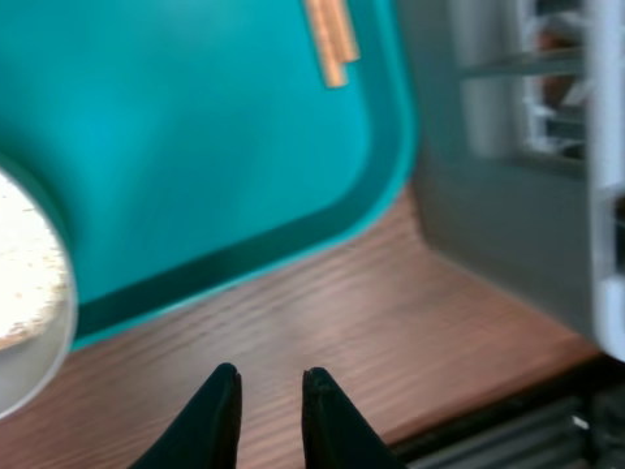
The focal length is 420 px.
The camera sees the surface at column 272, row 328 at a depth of 22.4 cm.
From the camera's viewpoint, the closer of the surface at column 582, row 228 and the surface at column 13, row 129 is the surface at column 582, row 228.
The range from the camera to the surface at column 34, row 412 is 20.4 cm.
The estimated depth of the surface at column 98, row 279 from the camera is 18.7 cm.
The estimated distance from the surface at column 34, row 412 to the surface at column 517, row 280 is 23.6 cm.
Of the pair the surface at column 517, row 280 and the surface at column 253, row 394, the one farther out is the surface at column 253, row 394.
